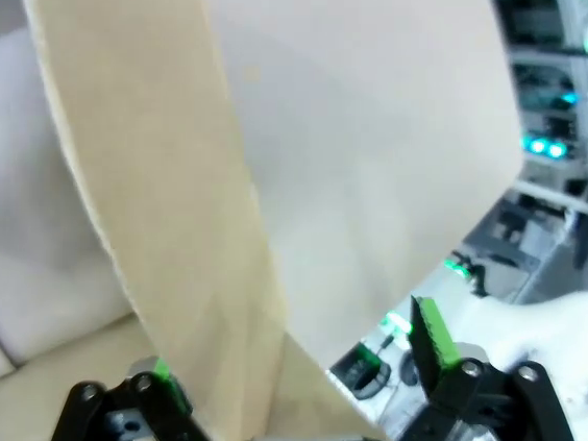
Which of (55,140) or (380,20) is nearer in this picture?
(55,140)

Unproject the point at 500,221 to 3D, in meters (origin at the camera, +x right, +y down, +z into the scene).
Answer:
(1.118, 0.004, 1.849)

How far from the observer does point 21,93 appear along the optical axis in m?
0.20

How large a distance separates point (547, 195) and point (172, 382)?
5.654 ft

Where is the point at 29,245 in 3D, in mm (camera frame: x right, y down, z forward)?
(-198, 18, 236)

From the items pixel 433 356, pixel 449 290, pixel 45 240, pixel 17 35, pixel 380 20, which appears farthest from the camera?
pixel 449 290

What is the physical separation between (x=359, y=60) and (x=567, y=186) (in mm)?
1946

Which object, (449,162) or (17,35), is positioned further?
(449,162)

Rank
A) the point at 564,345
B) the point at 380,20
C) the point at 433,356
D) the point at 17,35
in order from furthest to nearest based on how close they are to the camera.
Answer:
the point at 564,345
the point at 380,20
the point at 17,35
the point at 433,356

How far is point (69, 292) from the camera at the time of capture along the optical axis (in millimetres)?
262

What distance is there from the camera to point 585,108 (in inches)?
38.99

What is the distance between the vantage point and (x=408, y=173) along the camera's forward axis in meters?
0.40

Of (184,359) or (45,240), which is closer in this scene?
(184,359)

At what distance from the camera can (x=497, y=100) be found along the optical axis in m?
0.45

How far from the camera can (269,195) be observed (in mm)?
327

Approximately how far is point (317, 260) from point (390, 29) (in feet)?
0.80

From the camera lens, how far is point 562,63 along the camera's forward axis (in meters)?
0.98

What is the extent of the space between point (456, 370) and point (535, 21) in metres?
1.53

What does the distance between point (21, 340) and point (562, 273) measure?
8.791ft

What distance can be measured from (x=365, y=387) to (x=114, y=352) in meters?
0.46

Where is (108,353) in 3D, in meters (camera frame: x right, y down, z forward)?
(-0.141, 0.101, 0.254)

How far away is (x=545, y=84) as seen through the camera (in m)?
1.36

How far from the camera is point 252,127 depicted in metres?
0.30
